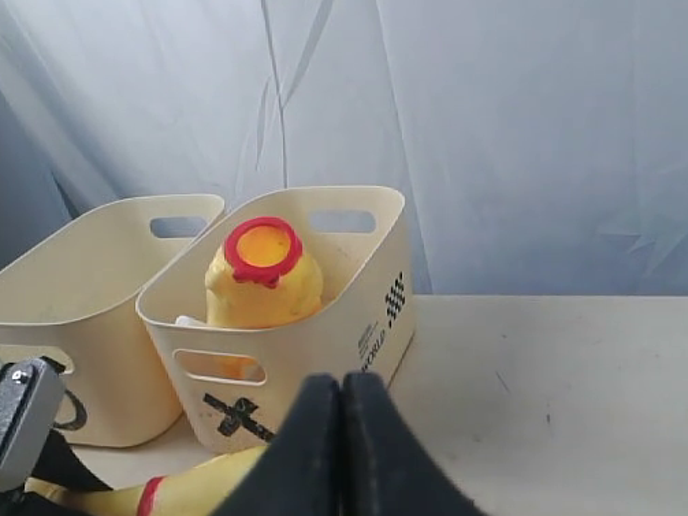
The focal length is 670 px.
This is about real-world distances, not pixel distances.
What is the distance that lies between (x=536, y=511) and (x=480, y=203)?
404 mm

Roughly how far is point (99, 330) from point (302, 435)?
1.559ft

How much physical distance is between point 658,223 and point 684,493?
353mm

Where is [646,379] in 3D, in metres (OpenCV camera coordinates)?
(0.245, 0.098, 0.554)

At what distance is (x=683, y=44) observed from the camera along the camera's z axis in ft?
2.06

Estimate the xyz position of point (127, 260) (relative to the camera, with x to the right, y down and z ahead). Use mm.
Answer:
(-246, 3, 768)

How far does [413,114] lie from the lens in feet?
2.50

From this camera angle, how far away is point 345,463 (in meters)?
0.10

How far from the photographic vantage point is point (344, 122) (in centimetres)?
79.7

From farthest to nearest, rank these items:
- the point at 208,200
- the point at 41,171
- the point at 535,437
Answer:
the point at 41,171 → the point at 208,200 → the point at 535,437

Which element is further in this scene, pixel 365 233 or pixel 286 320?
pixel 365 233

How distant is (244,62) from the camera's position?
0.80m

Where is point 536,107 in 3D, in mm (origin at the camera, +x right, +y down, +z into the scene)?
(202, -158, 707)

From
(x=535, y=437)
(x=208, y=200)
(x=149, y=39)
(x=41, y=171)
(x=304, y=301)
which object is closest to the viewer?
(x=304, y=301)

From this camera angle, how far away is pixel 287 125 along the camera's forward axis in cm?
82.7

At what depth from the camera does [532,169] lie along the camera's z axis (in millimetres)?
745

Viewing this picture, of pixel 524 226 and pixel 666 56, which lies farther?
pixel 524 226

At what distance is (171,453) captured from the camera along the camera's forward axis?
58.5 centimetres

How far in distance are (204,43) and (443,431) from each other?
0.54m

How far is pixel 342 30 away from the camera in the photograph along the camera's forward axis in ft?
2.42

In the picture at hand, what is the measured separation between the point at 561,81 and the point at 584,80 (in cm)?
2.2

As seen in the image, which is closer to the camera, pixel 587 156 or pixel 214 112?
pixel 587 156

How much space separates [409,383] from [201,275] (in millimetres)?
211
